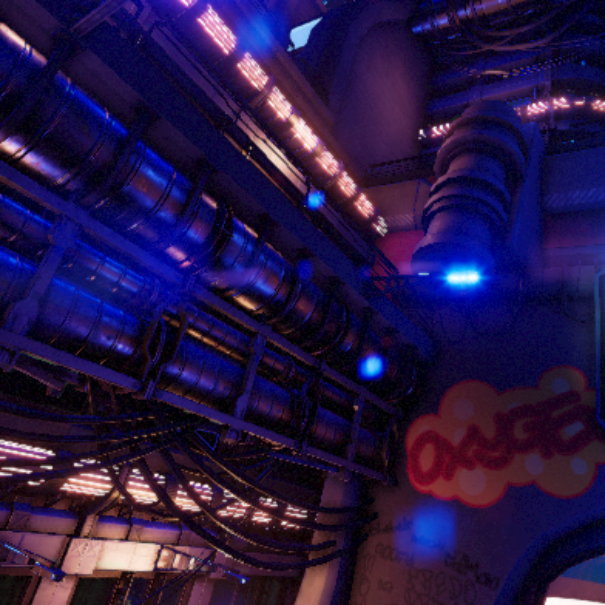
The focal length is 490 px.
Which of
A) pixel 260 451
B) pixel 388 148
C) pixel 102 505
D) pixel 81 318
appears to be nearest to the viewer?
pixel 81 318

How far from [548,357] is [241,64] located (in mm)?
14386

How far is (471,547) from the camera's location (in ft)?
49.2

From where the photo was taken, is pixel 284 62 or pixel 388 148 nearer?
pixel 284 62

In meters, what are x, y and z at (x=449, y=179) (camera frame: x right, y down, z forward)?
(5.18, -4.31, 16.62)

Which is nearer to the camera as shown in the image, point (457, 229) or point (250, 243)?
point (250, 243)

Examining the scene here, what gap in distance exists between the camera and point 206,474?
1124cm

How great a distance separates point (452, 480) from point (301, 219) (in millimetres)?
10117

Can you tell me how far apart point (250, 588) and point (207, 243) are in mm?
14100

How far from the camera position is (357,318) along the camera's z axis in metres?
14.8

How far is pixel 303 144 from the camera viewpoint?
1980cm

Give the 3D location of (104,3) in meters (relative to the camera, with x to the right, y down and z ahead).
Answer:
(-2.80, -4.28, 7.02)

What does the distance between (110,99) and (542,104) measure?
31.2 metres

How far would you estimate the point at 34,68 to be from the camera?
7.39m

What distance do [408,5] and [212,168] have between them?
3272 cm

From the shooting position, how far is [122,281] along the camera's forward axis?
10.1 m

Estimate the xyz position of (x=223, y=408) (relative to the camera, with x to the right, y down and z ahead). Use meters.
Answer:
(-1.73, 2.33, 11.45)

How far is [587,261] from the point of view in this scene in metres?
18.6

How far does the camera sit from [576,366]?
15.3 metres

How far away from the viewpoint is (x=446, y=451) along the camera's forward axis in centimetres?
1659

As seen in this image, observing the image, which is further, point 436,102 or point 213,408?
point 436,102

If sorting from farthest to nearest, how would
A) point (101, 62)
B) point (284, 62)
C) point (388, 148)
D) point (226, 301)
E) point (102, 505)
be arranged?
1. point (388, 148)
2. point (284, 62)
3. point (102, 505)
4. point (226, 301)
5. point (101, 62)

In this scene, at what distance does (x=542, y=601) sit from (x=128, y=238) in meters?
18.1
